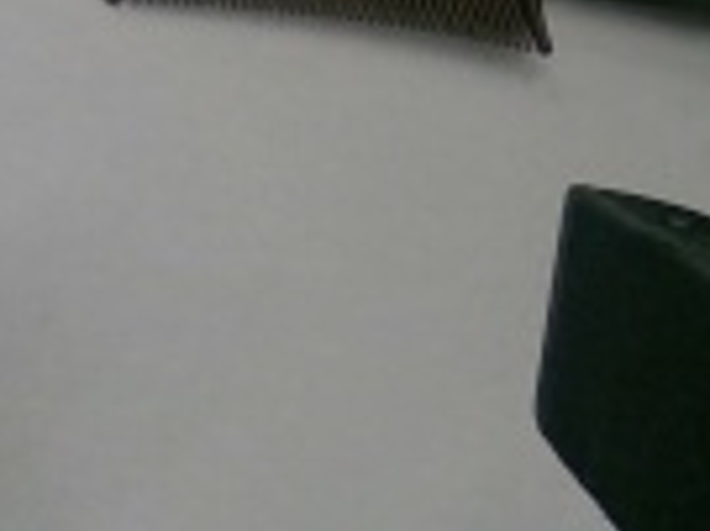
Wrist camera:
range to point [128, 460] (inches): 6.7
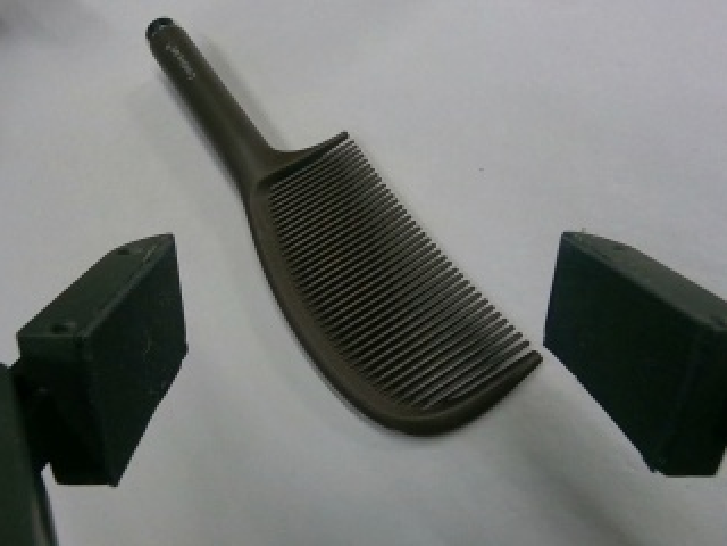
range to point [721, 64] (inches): 6.4
